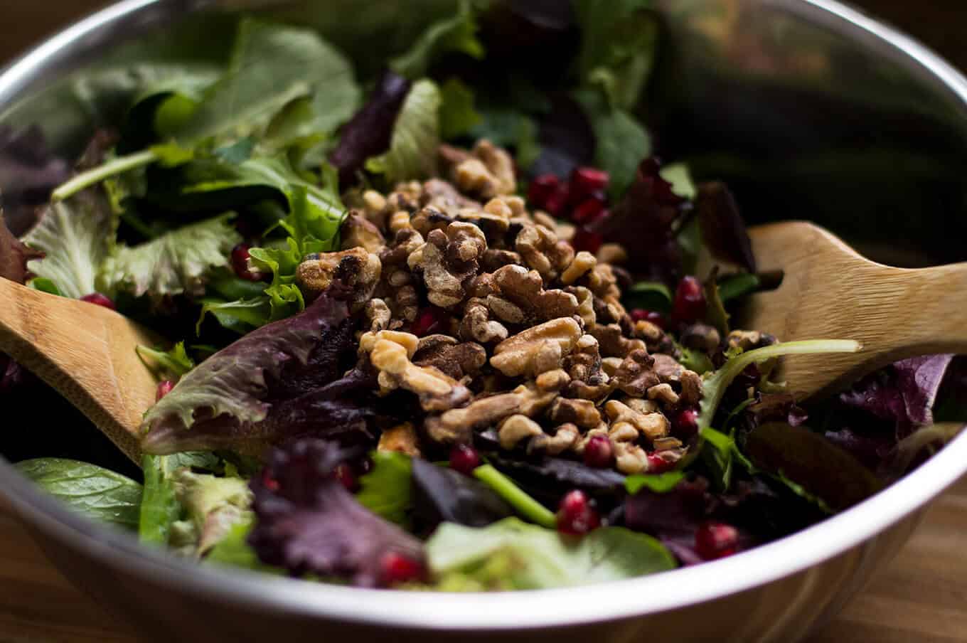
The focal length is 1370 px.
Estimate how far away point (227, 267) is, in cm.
36.8
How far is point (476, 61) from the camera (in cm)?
45.1
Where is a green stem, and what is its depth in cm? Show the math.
Location: (104, 173)
Edge pixels: (50, 195), (153, 152)
Span in pixels = √((153 - 50)² + (195 - 152)²) = 112 px
Physical span ≈ 3.1 cm
Depth = focal length × physical span / span in pixels = 1370 × 3.1 / 112 = 37.9 cm
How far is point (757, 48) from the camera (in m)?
0.42
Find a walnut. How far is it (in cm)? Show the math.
Location: (488, 413)
Edge pixels: (426, 432), (556, 390)
Span in pixels = √((556 - 426)² + (432 - 390)²) = 137 px
Physical span ≈ 3.1 cm
Depth = focal length × physical span / span in pixels = 1370 × 3.1 / 137 = 31.0 cm
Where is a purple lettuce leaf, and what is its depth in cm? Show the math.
Location: (268, 388)
Edge pixels: (142, 442), (353, 353)
Span in pixels = √((353 - 142)² + (442 - 353)²) = 229 px
Physical span ≈ 5.3 cm
Depth = focal length × physical span / span in pixels = 1370 × 5.3 / 229 = 31.7 cm
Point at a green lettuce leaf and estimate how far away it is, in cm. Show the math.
Location: (539, 557)
Edge pixels: (426, 557), (672, 557)
Span in pixels = 672 - 426 = 246 px
Physical span ≈ 5.1 cm
Depth = focal length × physical span / span in pixels = 1370 × 5.1 / 246 = 28.4 cm
